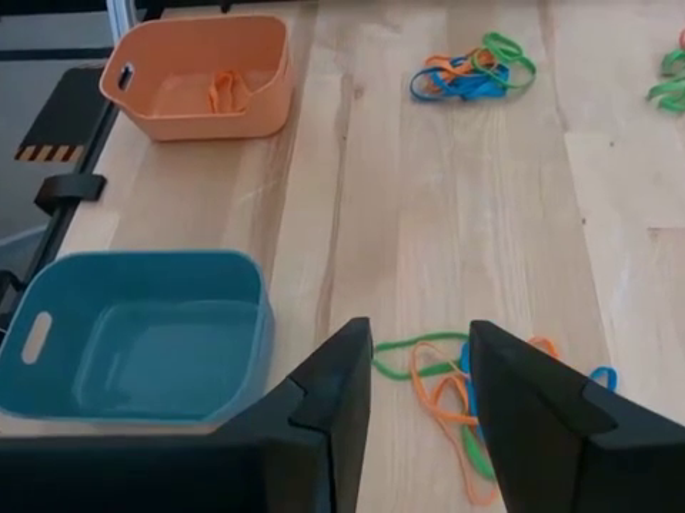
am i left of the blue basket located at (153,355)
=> no
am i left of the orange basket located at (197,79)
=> no
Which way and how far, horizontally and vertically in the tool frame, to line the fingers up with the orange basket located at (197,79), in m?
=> 0.191 m to the left, 0.064 m up
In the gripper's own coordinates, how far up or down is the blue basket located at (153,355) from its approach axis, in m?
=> 0.121 m down
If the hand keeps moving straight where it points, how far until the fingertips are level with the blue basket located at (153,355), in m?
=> 0.182 m
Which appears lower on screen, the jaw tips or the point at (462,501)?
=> the point at (462,501)
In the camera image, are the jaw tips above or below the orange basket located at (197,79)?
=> below
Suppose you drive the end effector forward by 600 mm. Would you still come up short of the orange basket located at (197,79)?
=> no
